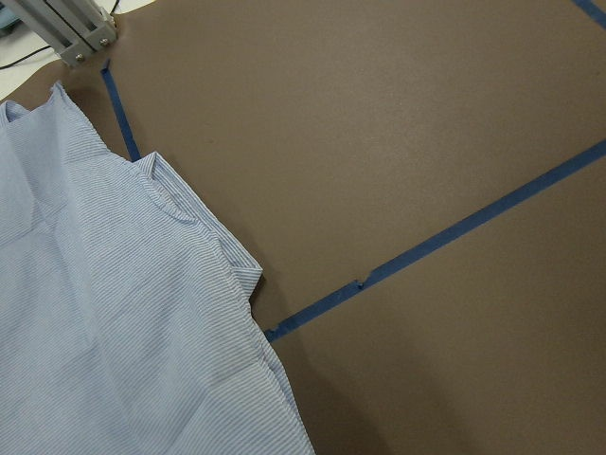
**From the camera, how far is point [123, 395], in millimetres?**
327 mm.

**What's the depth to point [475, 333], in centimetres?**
Approximately 28.8 cm.

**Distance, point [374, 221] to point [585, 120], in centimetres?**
approx 16.9 cm

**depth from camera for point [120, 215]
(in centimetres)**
It's 38.0 cm away.

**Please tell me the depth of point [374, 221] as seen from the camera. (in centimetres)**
33.5 cm.

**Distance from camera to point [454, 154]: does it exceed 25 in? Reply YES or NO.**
NO.

